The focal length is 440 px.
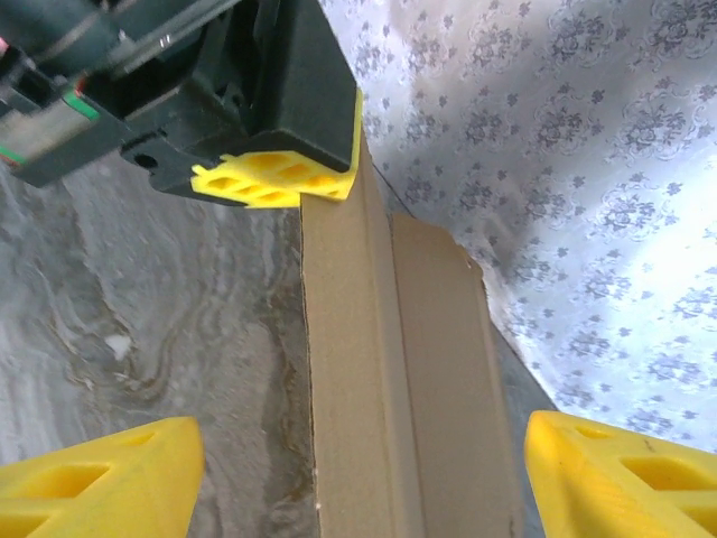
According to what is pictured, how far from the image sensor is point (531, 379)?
1.975 feet

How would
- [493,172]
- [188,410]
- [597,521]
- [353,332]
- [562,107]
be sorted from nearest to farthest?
[597,521] → [353,332] → [188,410] → [562,107] → [493,172]

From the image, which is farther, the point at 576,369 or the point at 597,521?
the point at 576,369

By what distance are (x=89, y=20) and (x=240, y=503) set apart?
367 mm

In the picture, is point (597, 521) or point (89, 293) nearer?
point (597, 521)

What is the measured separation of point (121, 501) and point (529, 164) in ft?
1.692

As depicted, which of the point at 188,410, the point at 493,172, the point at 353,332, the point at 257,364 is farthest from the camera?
the point at 493,172

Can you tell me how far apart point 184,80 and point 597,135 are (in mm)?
460

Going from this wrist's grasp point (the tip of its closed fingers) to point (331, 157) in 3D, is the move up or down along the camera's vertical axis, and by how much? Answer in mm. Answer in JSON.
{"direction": "up", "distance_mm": 68}

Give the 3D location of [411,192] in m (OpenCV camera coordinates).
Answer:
(0.073, -0.109, 0.621)

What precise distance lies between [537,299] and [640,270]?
125 mm

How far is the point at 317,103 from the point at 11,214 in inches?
14.75

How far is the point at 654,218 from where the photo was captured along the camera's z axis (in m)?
0.439

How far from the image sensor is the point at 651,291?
18.48 inches

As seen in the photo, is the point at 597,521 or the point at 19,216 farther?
the point at 19,216

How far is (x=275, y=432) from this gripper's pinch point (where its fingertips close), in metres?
0.333

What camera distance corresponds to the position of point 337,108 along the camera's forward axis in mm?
132

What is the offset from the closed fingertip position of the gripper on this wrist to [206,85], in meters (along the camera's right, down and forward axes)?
(-0.034, -0.075, 0.000)

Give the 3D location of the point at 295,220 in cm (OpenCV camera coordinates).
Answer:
(-7.7, -5.9, 52.1)

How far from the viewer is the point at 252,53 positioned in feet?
0.367

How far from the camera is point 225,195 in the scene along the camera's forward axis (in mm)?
151

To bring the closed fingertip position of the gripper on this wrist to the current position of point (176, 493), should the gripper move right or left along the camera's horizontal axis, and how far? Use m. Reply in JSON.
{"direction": "left", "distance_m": 0.036}

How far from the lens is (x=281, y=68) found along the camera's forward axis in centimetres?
11.3

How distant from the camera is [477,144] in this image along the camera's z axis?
1.739 feet

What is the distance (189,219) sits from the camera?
1.479 feet

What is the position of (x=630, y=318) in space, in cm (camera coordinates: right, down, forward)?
(30.8, 5.6, 49.5)

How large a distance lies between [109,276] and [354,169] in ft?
1.089
